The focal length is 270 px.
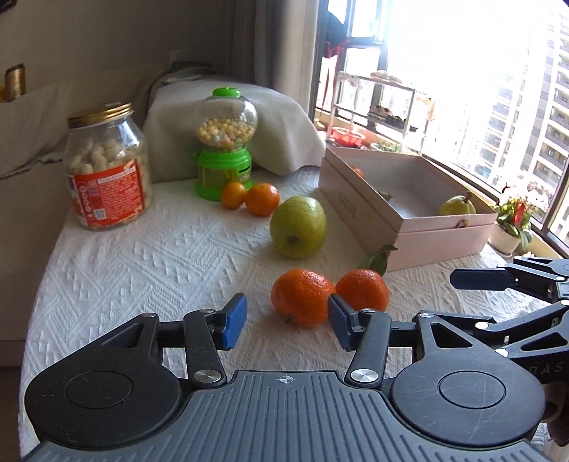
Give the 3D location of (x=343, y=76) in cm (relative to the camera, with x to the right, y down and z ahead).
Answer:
(54.8, -150.5, 217.2)

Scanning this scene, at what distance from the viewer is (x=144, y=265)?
24.0 cm

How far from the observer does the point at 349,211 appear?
323mm

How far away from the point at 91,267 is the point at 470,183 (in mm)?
2229

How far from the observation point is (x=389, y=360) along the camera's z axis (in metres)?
0.183

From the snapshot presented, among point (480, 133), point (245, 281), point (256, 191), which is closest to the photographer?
point (245, 281)

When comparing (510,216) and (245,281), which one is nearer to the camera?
(245,281)

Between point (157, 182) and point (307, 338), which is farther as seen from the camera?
point (157, 182)

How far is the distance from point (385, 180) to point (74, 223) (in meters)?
0.492

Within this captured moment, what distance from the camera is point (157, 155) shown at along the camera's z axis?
348 mm

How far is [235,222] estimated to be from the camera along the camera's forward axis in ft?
1.038

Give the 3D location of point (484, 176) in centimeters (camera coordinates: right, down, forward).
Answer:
(163.5, -48.6, 170.0)

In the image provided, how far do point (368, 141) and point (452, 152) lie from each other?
0.850 metres

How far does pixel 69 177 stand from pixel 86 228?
71 millimetres

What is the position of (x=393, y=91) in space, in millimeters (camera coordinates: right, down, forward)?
(967, -1295, 2009)

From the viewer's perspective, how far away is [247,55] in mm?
586

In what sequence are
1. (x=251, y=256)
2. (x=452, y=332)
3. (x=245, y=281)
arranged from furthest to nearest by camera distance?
(x=251, y=256), (x=245, y=281), (x=452, y=332)

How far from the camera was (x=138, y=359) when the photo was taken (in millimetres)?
59

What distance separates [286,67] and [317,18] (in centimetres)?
15.8

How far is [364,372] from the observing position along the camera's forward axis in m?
0.063

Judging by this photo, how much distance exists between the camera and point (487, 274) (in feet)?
0.546

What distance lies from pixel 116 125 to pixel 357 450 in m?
0.341

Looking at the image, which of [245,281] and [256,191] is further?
[256,191]
